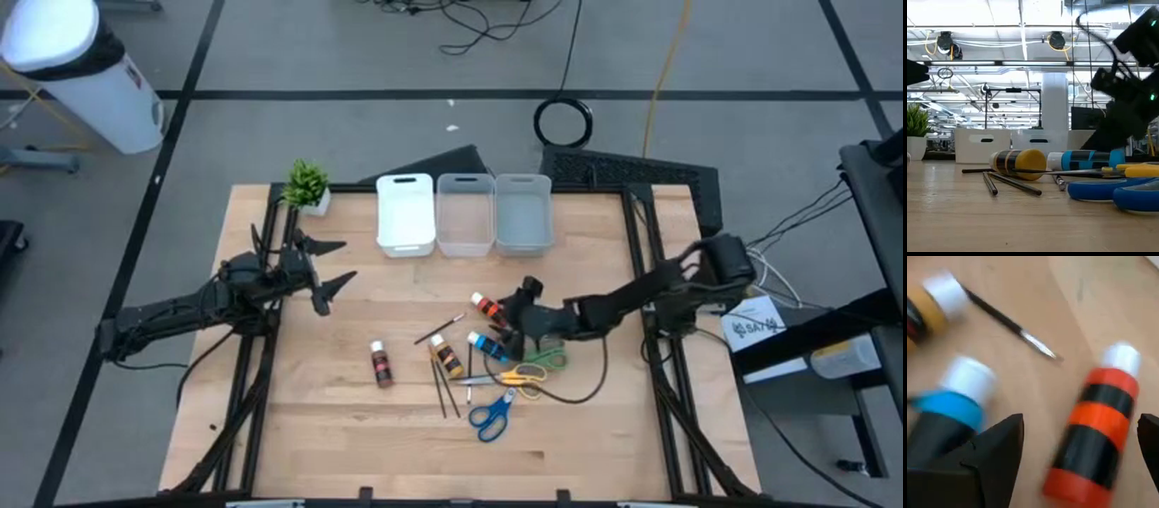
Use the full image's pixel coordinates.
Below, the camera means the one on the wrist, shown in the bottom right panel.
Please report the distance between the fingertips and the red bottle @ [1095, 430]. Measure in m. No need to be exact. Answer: Distance is 0.01 metres.
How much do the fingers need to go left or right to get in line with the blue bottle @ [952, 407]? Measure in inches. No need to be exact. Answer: It comes to 2 inches left.
